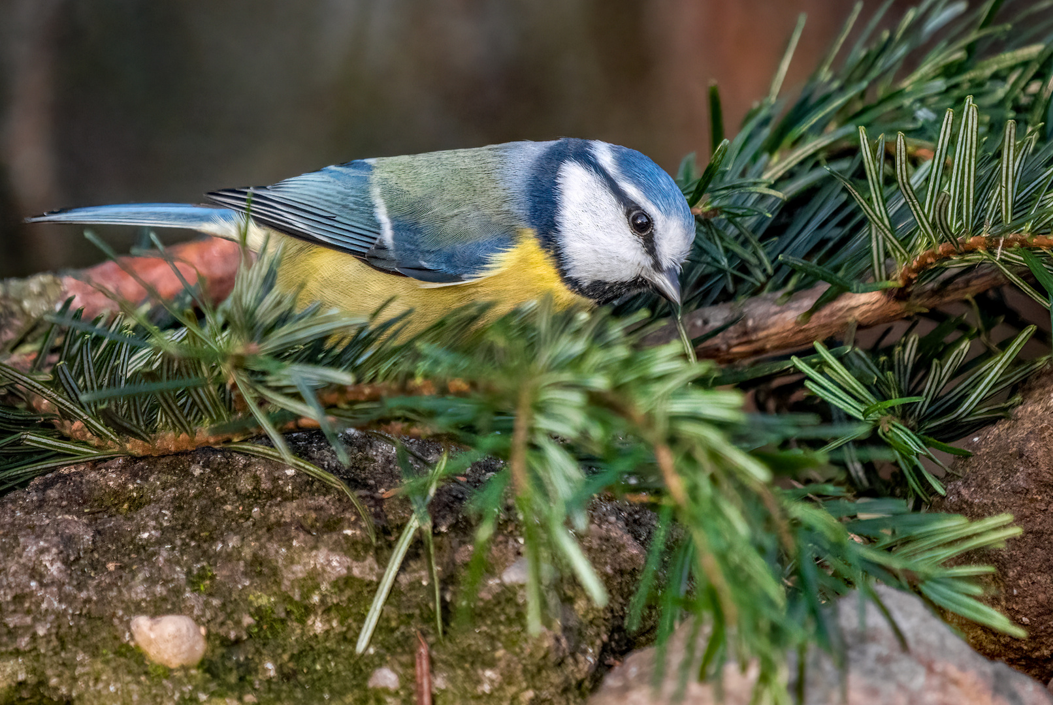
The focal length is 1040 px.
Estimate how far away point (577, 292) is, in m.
0.21
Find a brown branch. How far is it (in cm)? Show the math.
Location: (799, 328)
Edges: (645, 341), (1004, 281)
Apparent size = √((1004 - 645)² + (341 - 281)²) = 364 px
Physical size ≈ 6.0 cm
Depth = focal length · physical size / apparent size = 1040 · 6.0 / 364 = 17.1 cm
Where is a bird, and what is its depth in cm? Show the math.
Location: (453, 227)
Edges: (32, 222), (690, 227)
Apparent size = √((690 - 32)² + (227 - 222)²) = 658 px
Physical size ≈ 13.4 cm
Depth = focal length · physical size / apparent size = 1040 · 13.4 / 658 = 21.2 cm
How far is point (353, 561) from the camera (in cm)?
14.1
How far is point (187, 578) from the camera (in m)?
0.14
